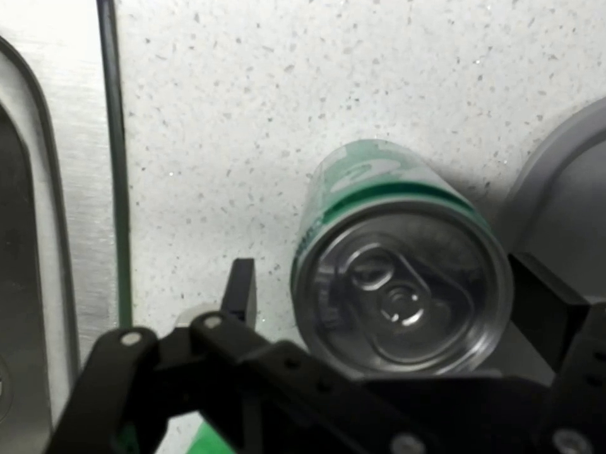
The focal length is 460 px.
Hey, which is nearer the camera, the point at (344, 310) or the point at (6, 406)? The point at (344, 310), by the look of it.
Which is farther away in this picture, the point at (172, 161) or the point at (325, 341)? the point at (172, 161)
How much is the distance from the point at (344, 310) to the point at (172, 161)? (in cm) Approximately 12.9 cm.
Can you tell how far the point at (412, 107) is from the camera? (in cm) Somewhere near 20.2 cm.
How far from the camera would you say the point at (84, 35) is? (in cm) The depth is 19.7 cm.
